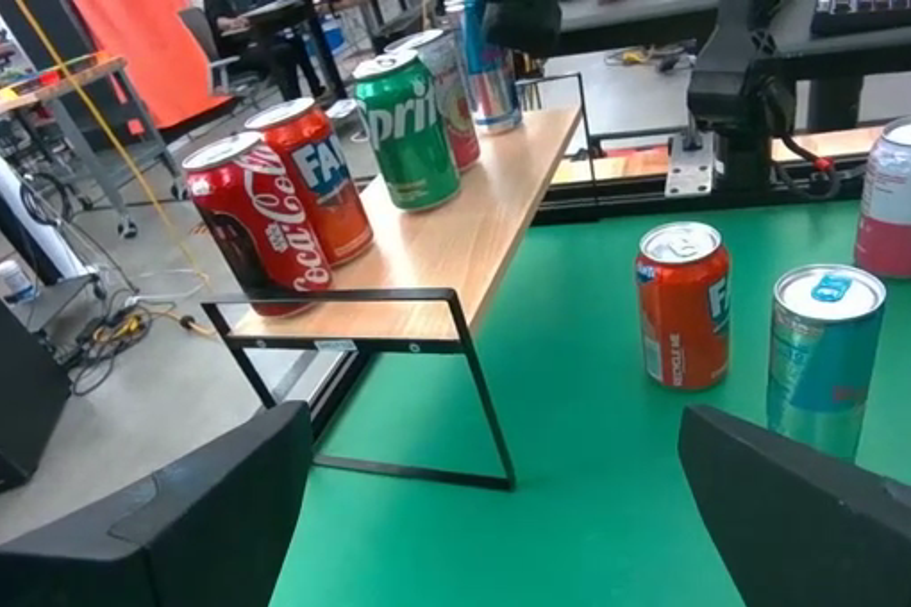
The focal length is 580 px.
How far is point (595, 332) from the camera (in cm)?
54.8
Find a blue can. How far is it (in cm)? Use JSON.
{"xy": [829, 297], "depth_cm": 31.1}
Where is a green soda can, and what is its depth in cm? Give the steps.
Location: (409, 141)
Opposite edges: (384, 54), (431, 208)
Apparent size = √((431 - 384)² + (208 - 54)²) = 161 px
Actual size ≈ 12.7 cm
Depth = focal length × actual size / apparent size = 580 × 12.7 / 161 = 45.8 cm
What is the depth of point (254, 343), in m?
0.423
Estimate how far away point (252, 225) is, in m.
0.376
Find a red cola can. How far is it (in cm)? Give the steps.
Location: (243, 190)
Opposite edges: (218, 142), (293, 290)
Apparent size = √((293 - 218)² + (290 - 142)²) = 166 px
Actual size ≈ 10.8 cm
Depth = focal length × actual size / apparent size = 580 × 10.8 / 166 = 37.7 cm
